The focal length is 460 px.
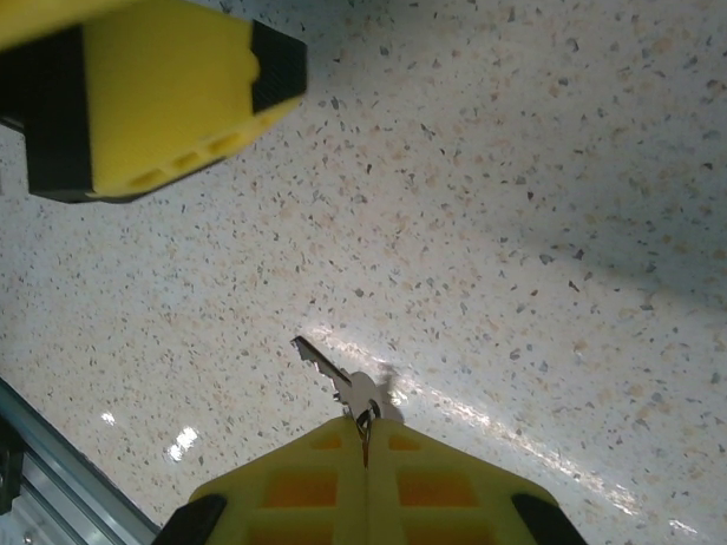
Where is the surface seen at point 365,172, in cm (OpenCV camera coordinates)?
(0.1, -3.8, 17.7)

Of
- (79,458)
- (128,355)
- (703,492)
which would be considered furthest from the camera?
(79,458)

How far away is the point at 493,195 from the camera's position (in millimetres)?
155

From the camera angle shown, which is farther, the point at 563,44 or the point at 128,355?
the point at 128,355

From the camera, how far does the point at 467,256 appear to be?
0.531 ft

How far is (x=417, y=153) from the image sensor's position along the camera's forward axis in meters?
0.166

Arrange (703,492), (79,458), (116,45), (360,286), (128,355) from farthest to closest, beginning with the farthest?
(79,458) > (128,355) > (360,286) > (703,492) > (116,45)

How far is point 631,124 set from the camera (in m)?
0.134

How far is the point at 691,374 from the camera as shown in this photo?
0.441ft

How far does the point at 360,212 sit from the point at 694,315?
11.3cm

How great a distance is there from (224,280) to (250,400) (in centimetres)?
5.9

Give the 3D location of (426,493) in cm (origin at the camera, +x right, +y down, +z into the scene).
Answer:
(1.0, 3.5, 7.2)

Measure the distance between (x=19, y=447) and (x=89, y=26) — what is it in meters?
0.345

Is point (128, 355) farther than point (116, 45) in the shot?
Yes

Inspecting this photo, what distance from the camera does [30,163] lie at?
11.5 cm

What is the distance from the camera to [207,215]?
0.219m

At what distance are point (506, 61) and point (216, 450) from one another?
0.219m

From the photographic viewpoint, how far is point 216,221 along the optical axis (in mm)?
217

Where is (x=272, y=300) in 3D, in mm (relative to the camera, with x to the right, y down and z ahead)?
(-41, 12, 206)

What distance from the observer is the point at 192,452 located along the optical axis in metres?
0.245

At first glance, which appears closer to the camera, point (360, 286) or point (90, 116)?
point (90, 116)

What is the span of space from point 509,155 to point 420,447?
4.23 inches

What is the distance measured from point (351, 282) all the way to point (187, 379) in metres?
0.116
